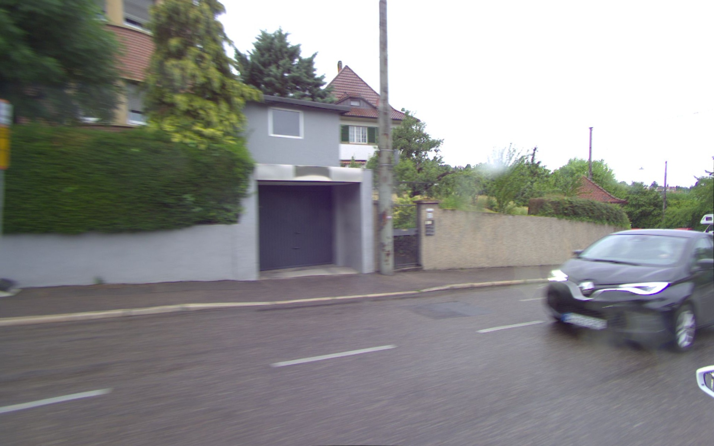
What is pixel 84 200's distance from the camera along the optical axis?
6659mm

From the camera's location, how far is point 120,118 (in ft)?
36.8

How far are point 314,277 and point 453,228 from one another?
16.7 feet

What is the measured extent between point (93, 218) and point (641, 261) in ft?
29.9

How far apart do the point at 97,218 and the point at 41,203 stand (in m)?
0.82

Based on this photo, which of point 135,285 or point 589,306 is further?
point 135,285

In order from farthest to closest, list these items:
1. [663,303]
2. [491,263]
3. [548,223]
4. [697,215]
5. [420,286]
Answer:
[697,215], [548,223], [491,263], [420,286], [663,303]

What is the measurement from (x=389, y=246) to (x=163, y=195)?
5.46 m

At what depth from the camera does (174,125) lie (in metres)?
7.90

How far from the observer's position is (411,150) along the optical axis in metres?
30.3

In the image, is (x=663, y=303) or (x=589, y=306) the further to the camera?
(x=589, y=306)

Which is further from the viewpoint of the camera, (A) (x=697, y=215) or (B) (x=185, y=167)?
(A) (x=697, y=215)

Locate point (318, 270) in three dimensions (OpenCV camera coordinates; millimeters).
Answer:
(-1059, 1097, 9448)

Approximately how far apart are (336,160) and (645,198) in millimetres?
54667

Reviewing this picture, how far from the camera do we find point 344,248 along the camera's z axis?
1062 cm

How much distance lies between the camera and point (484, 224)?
1236cm

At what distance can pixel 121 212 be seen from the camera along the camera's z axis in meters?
6.95

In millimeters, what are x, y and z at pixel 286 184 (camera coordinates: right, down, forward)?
(-2000, -1090, 10048)

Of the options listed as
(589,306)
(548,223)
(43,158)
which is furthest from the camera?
(548,223)

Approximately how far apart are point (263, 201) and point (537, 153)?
19699 millimetres

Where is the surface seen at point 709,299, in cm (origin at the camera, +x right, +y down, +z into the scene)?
(509, 103, 532)

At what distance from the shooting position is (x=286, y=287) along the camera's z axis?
786 cm

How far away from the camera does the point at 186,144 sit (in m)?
7.62
